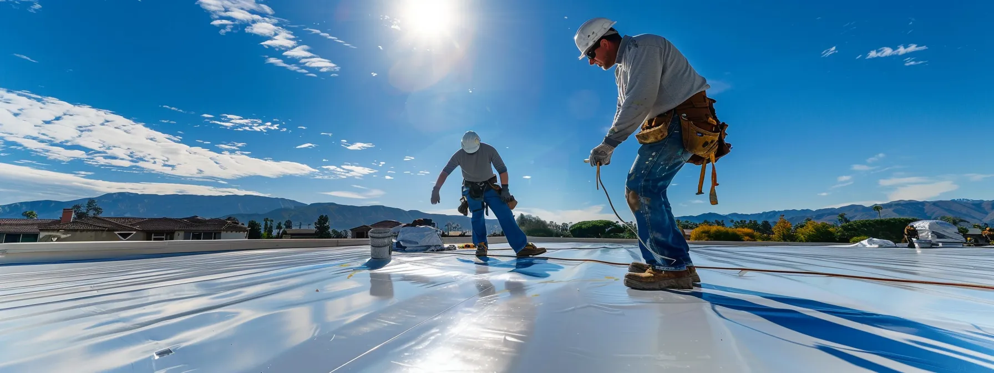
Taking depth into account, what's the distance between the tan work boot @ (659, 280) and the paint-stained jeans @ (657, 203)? 0.42m.
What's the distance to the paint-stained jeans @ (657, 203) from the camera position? 2.37m.
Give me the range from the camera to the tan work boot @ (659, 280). 2.24m.
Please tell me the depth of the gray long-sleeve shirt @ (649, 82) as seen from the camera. 2.24m.
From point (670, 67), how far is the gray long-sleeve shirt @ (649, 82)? 0.18m.
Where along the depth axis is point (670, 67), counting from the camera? 2.30m.
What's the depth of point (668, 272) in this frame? 2.28m.
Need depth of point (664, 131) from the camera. 2.29m.
